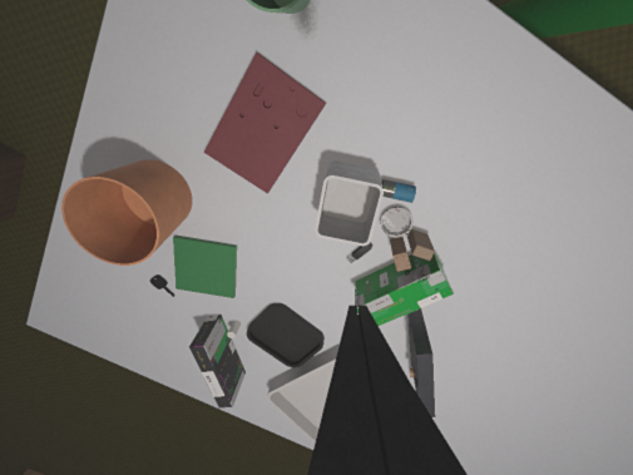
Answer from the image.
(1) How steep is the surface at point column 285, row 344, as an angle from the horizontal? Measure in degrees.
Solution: 0
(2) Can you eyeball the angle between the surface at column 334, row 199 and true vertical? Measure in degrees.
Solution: 90
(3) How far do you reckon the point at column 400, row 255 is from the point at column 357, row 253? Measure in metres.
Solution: 0.081
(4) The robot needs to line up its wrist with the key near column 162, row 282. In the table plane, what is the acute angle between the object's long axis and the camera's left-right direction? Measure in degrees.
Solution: 53
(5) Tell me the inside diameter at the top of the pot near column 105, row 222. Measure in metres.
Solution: 0.121
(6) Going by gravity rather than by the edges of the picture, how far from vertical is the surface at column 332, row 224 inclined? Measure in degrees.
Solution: 0
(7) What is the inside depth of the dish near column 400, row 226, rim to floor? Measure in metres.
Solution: 0.009
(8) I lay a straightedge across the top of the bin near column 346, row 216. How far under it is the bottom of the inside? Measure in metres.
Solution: 0.072
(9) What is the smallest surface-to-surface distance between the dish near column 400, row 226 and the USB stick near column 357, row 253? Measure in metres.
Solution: 0.031
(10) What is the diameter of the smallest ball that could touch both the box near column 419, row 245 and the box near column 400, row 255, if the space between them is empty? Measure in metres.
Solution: 0.006
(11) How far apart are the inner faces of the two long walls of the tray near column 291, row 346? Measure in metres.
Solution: 0.089
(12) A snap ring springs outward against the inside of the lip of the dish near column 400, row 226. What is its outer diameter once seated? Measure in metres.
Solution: 0.044
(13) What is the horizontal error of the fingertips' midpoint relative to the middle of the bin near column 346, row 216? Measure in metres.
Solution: 0.087
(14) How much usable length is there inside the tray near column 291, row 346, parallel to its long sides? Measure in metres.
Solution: 0.116
